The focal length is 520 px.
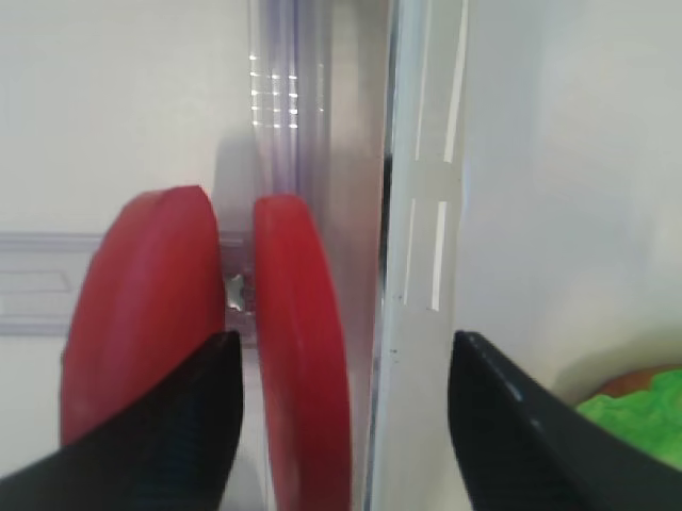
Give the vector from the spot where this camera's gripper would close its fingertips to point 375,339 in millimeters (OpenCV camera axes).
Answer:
(10, 8, 53)

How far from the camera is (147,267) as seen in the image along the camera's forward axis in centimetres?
9.4

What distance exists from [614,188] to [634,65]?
3.5 centimetres

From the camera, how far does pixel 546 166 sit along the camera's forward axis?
0.511ft

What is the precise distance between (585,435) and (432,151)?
9.5 cm

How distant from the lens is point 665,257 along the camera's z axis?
16.5cm

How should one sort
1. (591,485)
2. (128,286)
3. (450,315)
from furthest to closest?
(450,315)
(128,286)
(591,485)

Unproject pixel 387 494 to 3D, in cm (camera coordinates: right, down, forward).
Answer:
(1.7, 9.8, 19.7)

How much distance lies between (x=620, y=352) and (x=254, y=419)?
128 millimetres

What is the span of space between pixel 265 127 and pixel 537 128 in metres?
0.079

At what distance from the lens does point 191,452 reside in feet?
0.281

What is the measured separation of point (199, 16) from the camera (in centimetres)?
14.1

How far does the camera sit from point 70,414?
8.0 centimetres

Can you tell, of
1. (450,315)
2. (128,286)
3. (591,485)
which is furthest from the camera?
(450,315)

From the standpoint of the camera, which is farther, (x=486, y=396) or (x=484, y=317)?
(x=484, y=317)

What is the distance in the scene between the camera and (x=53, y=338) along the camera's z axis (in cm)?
17.3

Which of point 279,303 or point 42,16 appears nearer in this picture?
point 279,303

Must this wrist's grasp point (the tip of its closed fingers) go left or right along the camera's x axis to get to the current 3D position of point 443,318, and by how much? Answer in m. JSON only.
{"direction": "right", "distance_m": 0.033}

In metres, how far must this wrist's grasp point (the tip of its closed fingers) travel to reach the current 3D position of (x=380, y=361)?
0.060

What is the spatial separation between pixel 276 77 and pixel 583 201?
99 mm

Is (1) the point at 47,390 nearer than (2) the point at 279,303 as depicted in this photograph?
No

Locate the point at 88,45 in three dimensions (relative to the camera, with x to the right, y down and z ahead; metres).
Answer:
(-0.069, -0.051, 0.144)

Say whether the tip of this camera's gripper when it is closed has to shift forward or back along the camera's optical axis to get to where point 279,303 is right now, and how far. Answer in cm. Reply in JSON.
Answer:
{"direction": "back", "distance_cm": 2.1}

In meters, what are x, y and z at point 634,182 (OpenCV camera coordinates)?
(0.087, -0.015, 0.157)

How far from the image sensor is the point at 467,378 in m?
0.104

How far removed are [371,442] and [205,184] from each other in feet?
0.356

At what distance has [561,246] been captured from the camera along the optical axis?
164 millimetres
